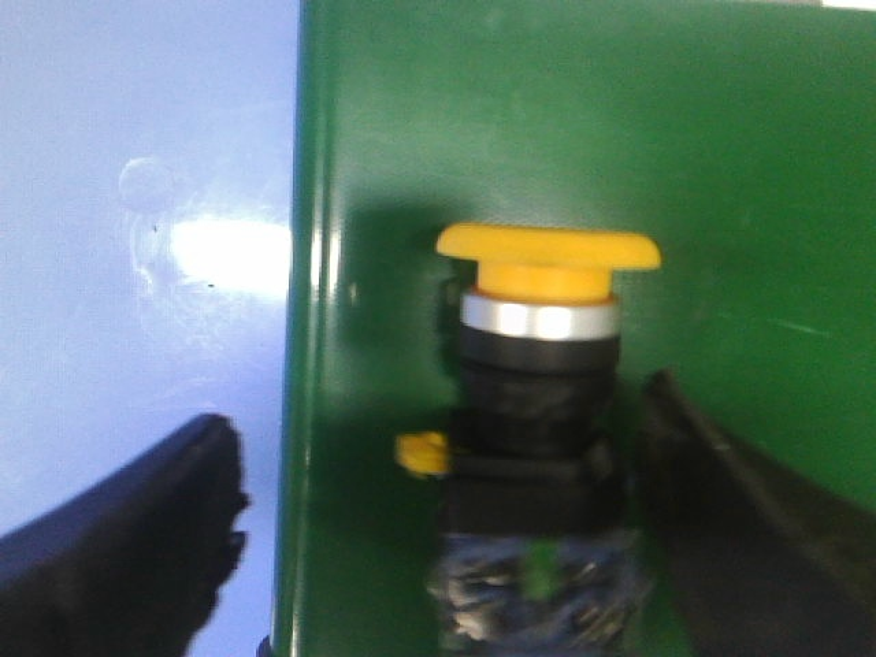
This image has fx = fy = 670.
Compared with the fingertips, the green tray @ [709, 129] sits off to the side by six centimetres to the right.
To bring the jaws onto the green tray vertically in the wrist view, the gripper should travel six centimetres up.
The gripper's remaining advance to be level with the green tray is four centimetres.
